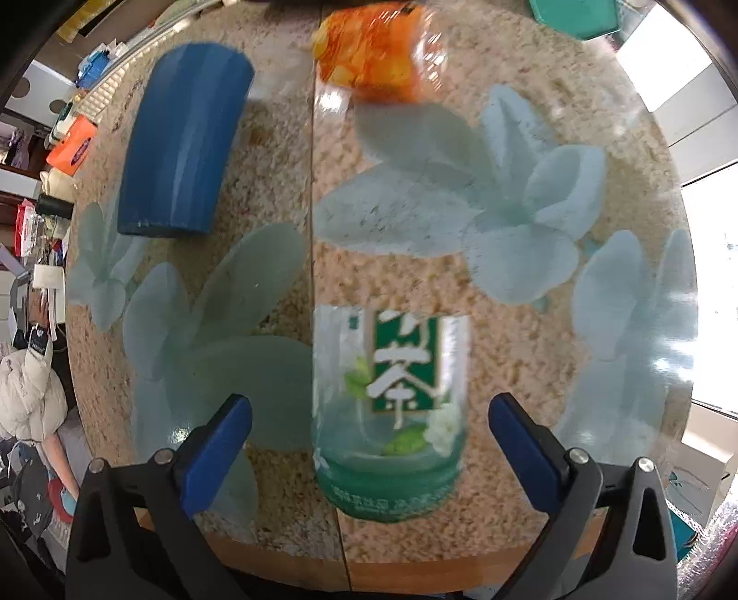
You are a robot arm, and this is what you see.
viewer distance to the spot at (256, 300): 0.138 m.
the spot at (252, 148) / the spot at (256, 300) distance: 0.093 m.
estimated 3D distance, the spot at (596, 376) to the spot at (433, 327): 0.123 m.
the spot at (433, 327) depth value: 0.082 m.
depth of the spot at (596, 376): 0.123 m.
